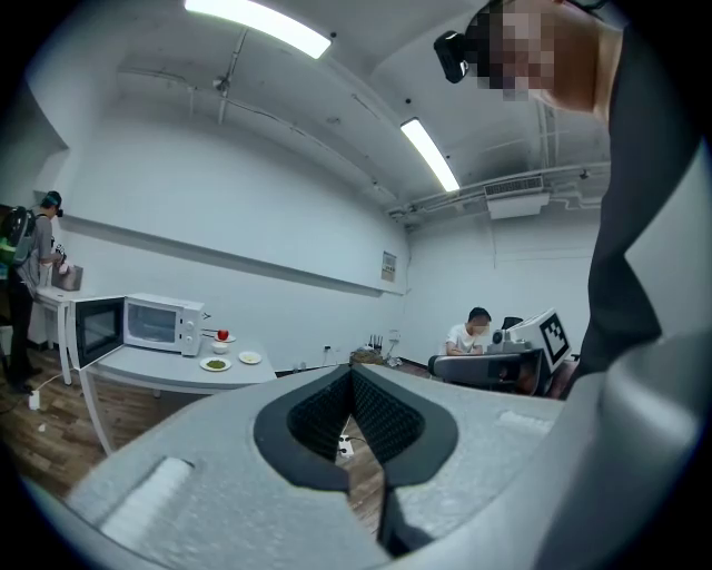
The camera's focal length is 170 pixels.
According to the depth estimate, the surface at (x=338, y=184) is 2.46 m from the camera.
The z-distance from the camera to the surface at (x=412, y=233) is 3.74 m.
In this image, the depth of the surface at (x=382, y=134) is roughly 1.78 m.
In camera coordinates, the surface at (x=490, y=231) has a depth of 2.54 m.
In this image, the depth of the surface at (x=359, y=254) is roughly 2.76 m.
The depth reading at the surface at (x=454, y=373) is 0.15 m.
